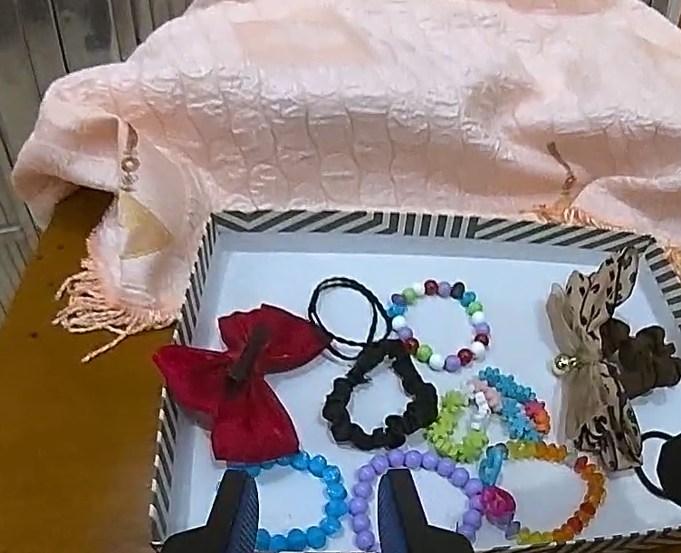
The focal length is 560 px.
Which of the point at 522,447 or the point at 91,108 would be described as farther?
the point at 91,108

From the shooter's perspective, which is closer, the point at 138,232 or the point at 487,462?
the point at 487,462

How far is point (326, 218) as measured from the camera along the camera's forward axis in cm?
37.1

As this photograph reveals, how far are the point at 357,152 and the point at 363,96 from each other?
47mm

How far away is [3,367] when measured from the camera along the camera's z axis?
1.041 feet

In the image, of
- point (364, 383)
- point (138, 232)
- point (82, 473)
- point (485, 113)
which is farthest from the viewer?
point (485, 113)

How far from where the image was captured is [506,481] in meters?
0.271

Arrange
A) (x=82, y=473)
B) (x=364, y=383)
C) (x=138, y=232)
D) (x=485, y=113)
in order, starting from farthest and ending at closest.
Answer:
1. (x=485, y=113)
2. (x=138, y=232)
3. (x=364, y=383)
4. (x=82, y=473)

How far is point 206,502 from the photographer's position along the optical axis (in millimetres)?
254

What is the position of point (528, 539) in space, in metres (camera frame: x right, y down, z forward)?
(0.096, 0.129, 0.244)

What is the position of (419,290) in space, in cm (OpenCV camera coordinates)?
(5.2, 0.8, 36.2)

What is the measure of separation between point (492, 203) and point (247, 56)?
22.3 centimetres

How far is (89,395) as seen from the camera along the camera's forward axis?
0.999 feet

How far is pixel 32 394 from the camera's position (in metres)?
0.303

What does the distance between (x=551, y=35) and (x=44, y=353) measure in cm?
50.2

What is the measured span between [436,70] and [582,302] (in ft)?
0.662

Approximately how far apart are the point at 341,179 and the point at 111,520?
0.289m

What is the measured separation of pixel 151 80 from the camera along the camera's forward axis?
1.196 ft

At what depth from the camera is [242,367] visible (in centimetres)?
27.9

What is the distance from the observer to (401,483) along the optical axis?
0.362ft

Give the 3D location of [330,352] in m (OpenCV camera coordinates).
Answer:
(-0.006, 0.045, 0.328)

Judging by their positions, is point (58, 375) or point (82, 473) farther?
point (58, 375)

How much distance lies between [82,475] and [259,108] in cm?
26.2
